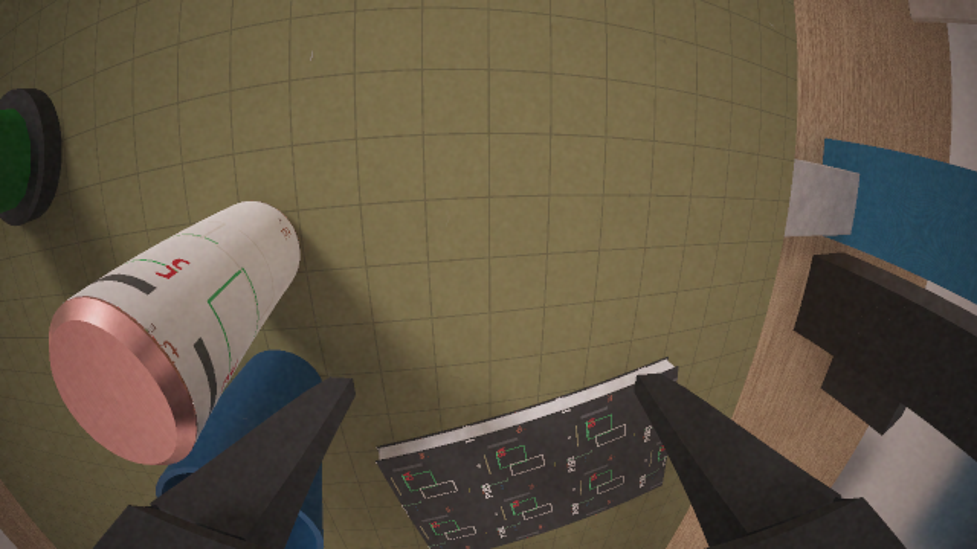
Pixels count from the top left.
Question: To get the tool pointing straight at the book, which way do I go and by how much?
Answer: 0.027 m to the right, 0.138 m down

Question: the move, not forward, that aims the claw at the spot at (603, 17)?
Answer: 0.061 m to the right, 0.155 m up

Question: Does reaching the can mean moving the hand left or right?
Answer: Left

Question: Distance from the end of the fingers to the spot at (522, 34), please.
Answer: About 0.170 m

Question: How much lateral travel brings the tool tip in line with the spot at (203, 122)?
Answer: 0.150 m to the left

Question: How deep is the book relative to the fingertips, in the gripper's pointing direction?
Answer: About 0.109 m

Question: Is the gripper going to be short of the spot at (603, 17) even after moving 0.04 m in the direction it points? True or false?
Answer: True

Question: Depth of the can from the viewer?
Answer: About 0.072 m

